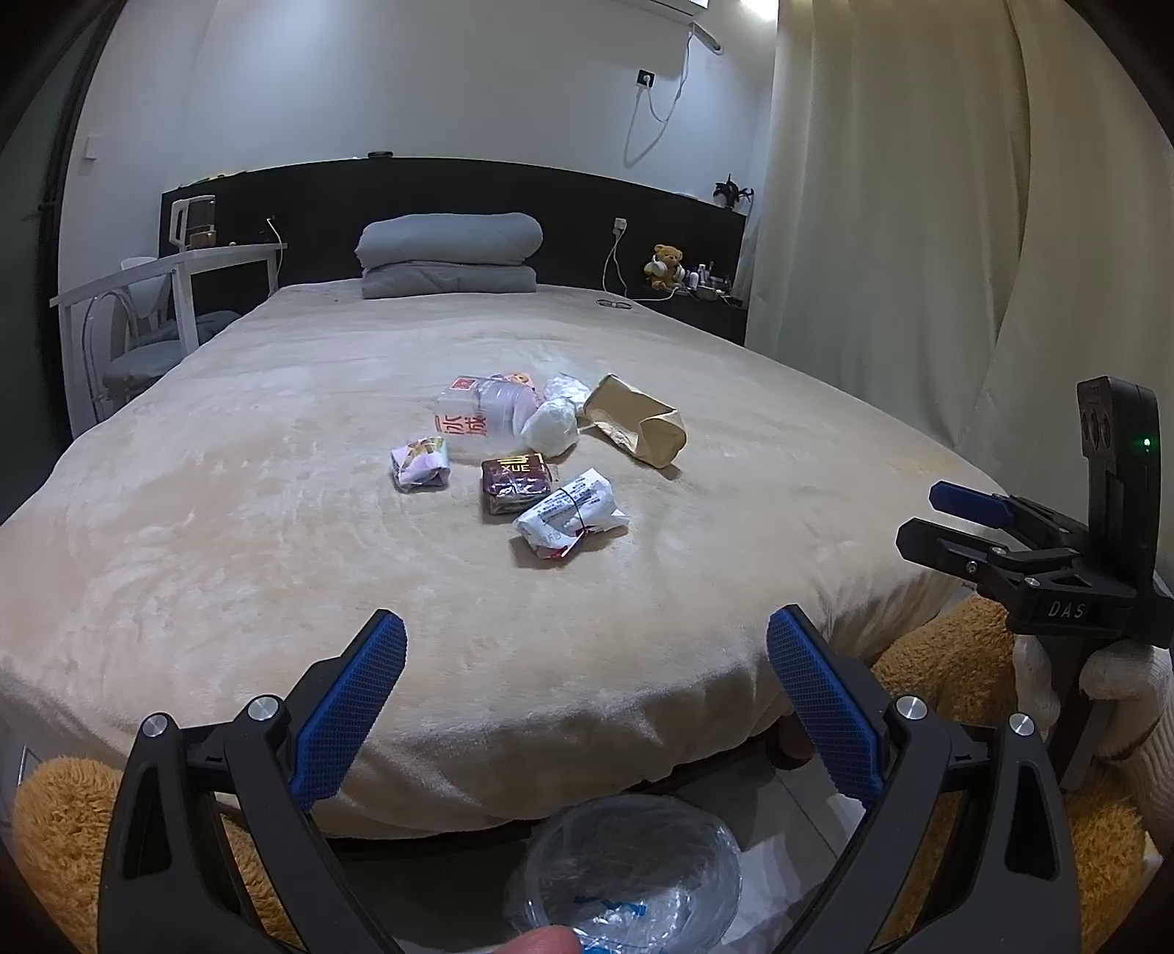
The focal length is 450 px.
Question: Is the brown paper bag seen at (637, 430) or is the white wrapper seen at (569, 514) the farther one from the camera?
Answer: the brown paper bag

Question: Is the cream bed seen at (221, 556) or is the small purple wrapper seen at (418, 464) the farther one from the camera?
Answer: the small purple wrapper

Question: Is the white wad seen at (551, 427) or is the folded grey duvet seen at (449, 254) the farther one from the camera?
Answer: the folded grey duvet

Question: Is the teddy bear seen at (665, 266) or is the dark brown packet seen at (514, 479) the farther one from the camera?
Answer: the teddy bear

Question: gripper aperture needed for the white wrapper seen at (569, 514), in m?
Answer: 0.039m

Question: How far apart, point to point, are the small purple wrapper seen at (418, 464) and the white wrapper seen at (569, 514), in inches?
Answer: 5.2in

